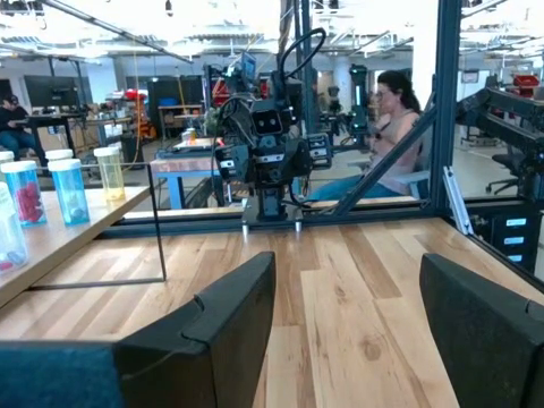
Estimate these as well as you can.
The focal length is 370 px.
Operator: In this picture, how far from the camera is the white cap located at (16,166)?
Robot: 0.347 m.
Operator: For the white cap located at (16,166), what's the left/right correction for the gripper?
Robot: 0.303 m to the left.
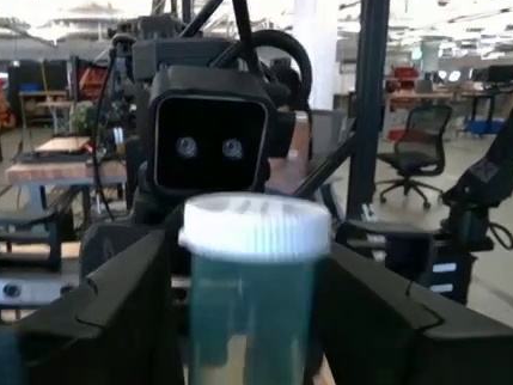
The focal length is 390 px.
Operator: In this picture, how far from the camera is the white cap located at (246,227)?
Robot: 0.080 m.
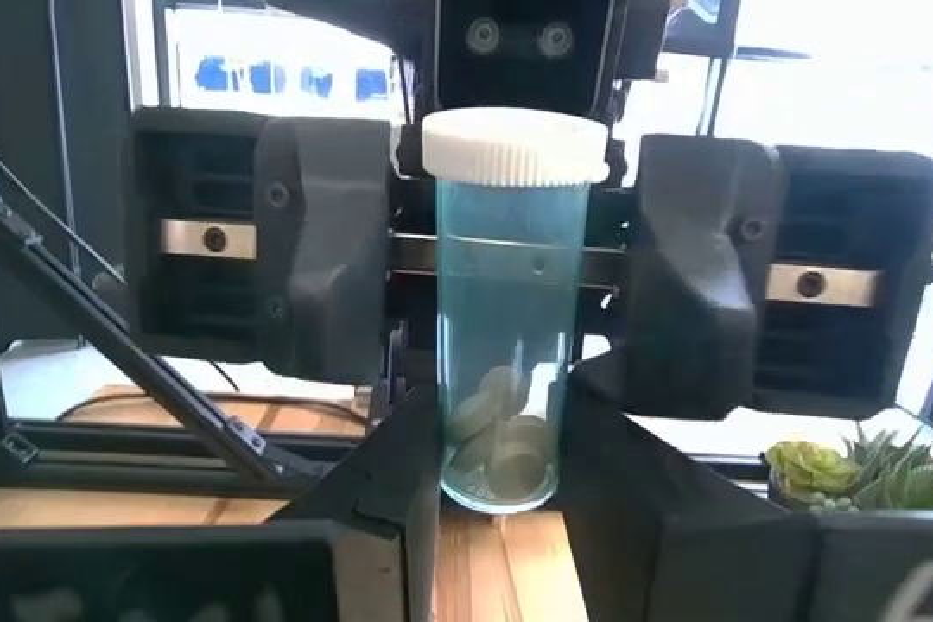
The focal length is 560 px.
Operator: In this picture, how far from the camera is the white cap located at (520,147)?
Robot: 0.076 m.
